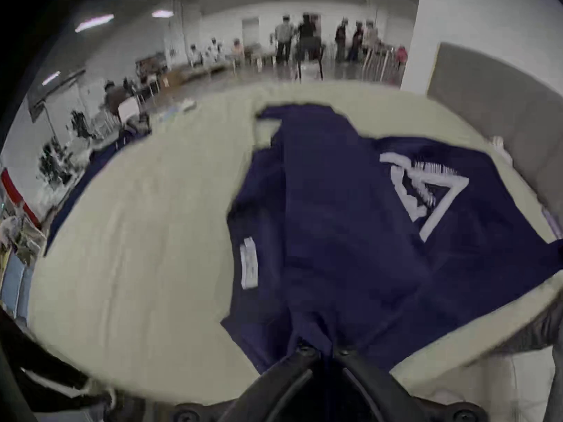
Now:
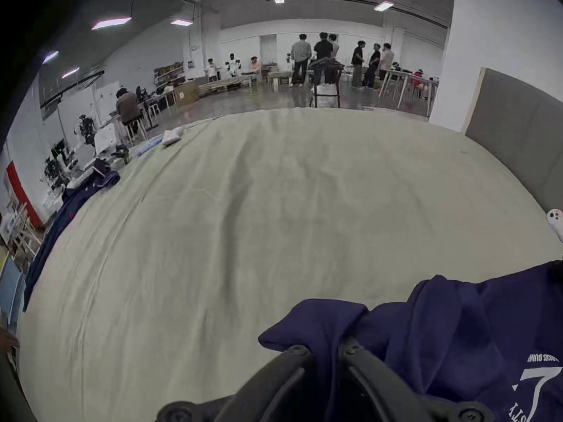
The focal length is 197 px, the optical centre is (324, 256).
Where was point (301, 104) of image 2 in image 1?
[286, 80]
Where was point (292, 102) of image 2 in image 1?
[277, 79]
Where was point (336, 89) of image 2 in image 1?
[319, 66]
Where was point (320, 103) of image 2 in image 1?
[305, 78]
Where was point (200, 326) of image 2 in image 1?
[243, 158]
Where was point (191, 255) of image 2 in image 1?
[233, 141]
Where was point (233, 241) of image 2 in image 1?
[257, 134]
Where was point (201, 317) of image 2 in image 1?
[243, 156]
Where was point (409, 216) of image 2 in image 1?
[354, 123]
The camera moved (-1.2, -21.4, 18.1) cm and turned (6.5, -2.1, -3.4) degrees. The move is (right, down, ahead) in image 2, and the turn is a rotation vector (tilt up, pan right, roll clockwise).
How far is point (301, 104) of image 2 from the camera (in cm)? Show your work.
In image 1: (286, 80)
Lens distortion: too large to triangulate
Estimated depth ≈ 260.6 cm
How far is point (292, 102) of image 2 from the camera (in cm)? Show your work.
In image 1: (277, 79)
Lens distortion: too large to triangulate
Estimated depth ≈ 275.2 cm
